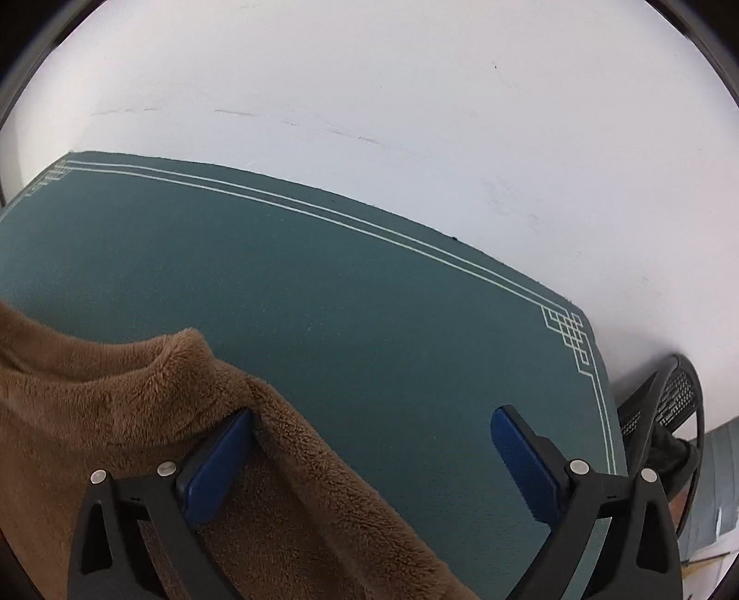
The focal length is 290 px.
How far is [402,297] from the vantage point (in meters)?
0.202

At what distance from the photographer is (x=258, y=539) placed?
85 mm

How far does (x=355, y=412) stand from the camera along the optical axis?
0.467 feet

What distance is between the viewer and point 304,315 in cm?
16.7

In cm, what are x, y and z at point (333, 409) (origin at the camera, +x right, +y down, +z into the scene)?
(-1.8, 4.8, 13.9)

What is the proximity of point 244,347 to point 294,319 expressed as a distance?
34 millimetres

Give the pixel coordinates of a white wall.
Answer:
(415,93)

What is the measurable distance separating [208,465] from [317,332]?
10.3cm

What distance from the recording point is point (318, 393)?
14.2cm

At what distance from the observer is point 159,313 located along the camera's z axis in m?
0.132

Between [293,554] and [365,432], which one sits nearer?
[293,554]

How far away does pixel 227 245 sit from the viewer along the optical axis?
17.8cm

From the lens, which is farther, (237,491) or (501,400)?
(501,400)

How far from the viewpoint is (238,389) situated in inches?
4.25

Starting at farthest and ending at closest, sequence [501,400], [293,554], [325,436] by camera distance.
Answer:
[501,400] → [325,436] → [293,554]

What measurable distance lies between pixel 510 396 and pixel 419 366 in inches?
2.96

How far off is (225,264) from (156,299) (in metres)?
0.052

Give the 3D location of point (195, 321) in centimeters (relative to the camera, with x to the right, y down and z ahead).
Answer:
(-9.6, 0.3, 13.9)

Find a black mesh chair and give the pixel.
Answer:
[665, 416]
